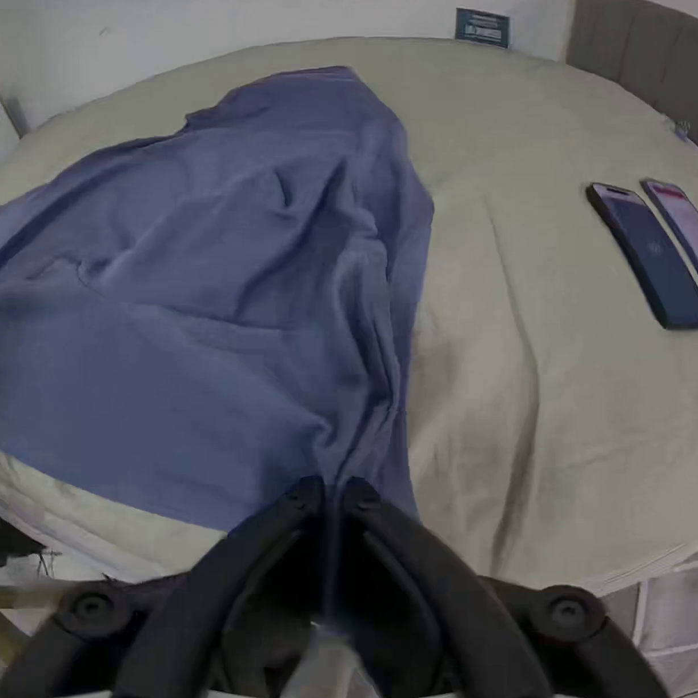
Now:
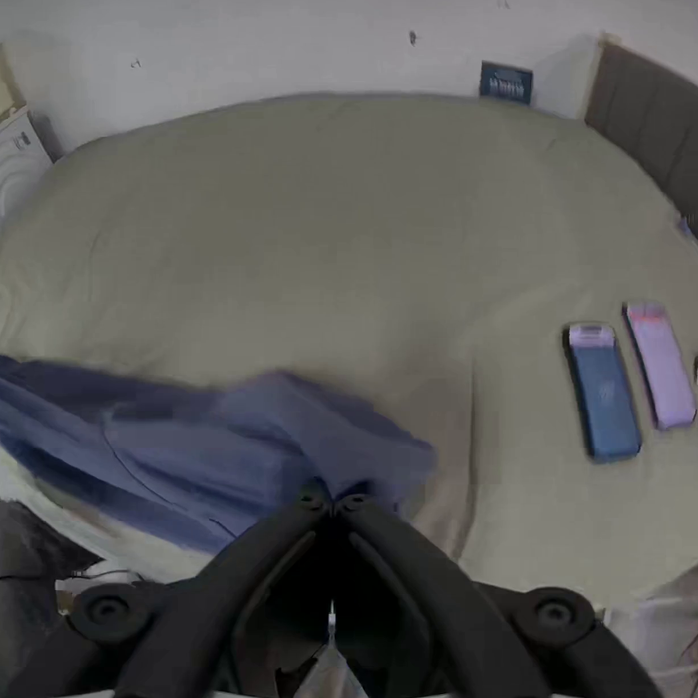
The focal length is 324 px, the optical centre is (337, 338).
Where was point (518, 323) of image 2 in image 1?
[532, 174]
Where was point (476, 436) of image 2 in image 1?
[512, 282]
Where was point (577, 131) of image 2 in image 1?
[560, 65]
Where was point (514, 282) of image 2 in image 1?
[517, 143]
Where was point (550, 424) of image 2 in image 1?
[604, 276]
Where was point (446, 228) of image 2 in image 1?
[430, 104]
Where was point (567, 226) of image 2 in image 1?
[563, 114]
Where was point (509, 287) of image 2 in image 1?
[512, 146]
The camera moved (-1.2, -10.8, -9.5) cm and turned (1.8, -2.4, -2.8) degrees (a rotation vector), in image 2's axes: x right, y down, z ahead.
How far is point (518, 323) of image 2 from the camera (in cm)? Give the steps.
In image 1: (532, 174)
Lens distortion: too large to triangulate
Depth ≈ 31.5 cm
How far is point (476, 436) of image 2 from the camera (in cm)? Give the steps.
In image 1: (512, 282)
Lens distortion: too large to triangulate
Depth ≈ 26.0 cm
